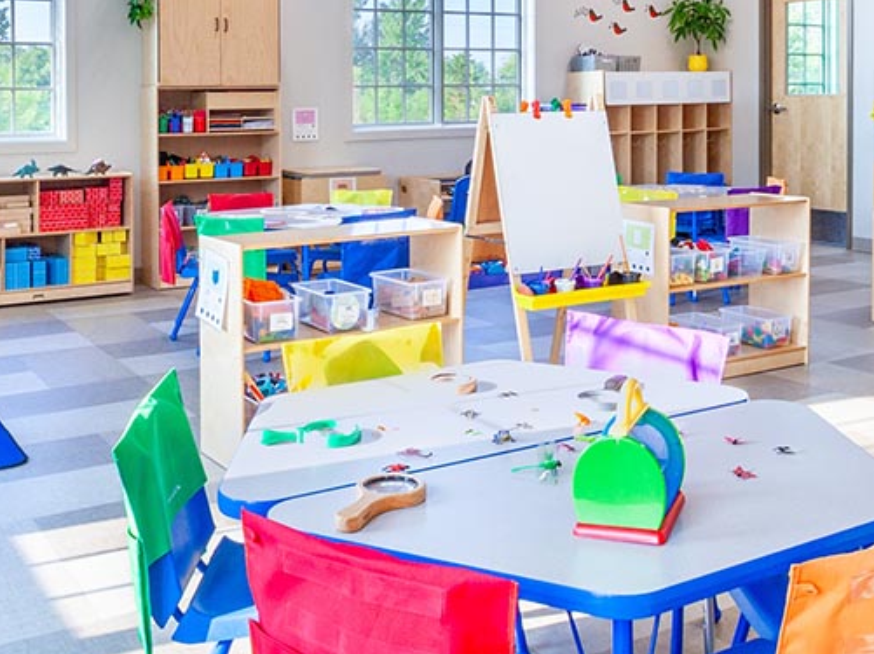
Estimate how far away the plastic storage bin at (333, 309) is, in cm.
557.8
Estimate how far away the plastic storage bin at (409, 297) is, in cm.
580.1
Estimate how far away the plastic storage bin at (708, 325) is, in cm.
757.0
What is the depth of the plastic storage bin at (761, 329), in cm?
729.7
